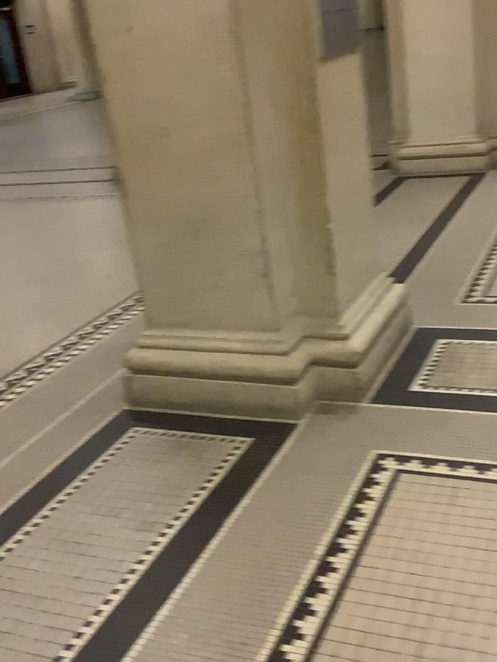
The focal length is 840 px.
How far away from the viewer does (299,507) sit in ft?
7.90

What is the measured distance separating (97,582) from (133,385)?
3.46 ft

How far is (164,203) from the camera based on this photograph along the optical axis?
2.90 metres

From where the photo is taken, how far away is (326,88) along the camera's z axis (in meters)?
2.86

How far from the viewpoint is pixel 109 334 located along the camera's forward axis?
3.96 metres

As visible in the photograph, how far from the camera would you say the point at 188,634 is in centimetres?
198

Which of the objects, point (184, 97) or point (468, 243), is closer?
point (184, 97)

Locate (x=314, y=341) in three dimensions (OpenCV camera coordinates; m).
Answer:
(0.24, 0.04, 2.97)

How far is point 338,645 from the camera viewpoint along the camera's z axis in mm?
1867

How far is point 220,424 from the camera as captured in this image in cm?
295

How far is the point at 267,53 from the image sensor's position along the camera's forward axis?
8.84 ft

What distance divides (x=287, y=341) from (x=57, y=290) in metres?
2.12

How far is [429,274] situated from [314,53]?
164 centimetres

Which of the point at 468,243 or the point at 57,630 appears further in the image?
the point at 468,243

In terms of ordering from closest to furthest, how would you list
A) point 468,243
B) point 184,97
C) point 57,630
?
point 57,630, point 184,97, point 468,243

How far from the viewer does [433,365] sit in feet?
10.4

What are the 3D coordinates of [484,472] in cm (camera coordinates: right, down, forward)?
(69, 42, 244)

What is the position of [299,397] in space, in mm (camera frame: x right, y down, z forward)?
(177, 231, 2928)

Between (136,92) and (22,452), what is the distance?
1.29m

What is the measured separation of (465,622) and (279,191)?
1.55 meters

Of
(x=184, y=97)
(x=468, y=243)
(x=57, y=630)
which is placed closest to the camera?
(x=57, y=630)

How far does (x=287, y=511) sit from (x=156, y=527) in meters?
0.37
